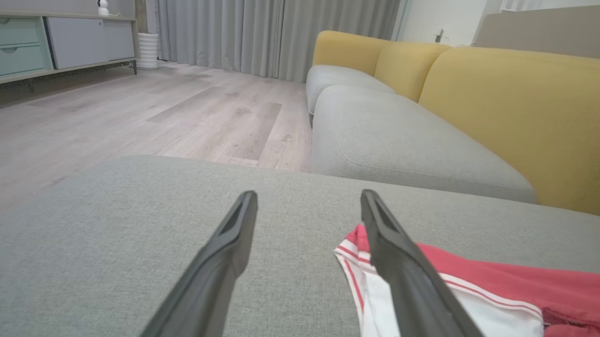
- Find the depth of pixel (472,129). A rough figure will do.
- 3 ft
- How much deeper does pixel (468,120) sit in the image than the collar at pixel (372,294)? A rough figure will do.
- 3 ft
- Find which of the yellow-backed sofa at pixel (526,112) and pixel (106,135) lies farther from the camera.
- pixel (106,135)
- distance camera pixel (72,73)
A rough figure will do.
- 7 ft
